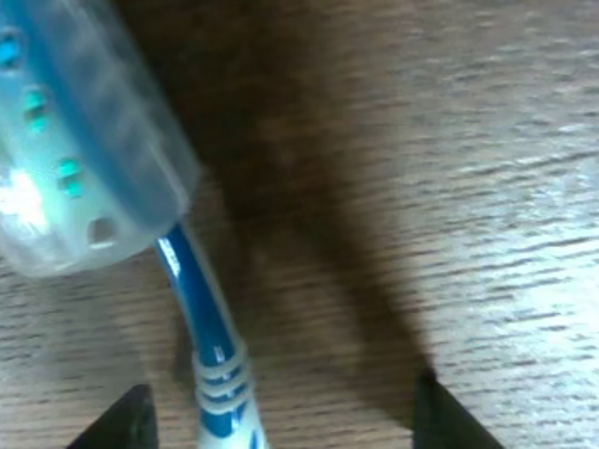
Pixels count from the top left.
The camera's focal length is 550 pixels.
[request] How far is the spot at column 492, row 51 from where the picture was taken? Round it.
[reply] 7 centimeters
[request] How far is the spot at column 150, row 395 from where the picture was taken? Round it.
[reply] 9 centimeters
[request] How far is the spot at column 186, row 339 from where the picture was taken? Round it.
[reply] 9 centimeters
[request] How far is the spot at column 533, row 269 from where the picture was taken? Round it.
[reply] 9 centimeters
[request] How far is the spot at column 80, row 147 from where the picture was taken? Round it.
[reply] 6 centimeters
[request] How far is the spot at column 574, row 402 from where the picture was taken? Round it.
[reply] 10 centimeters
